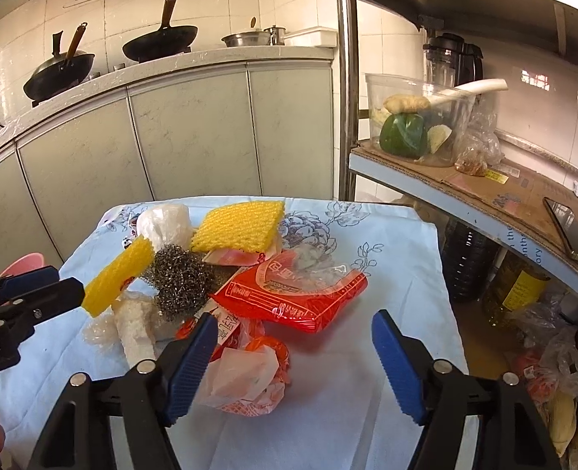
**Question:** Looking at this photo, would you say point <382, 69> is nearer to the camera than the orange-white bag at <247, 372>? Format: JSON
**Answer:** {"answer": false}

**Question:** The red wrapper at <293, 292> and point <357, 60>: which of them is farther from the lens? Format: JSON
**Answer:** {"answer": "point <357, 60>"}

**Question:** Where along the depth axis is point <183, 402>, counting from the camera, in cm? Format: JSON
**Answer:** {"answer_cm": 6.6}

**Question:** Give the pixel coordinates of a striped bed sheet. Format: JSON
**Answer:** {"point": null}

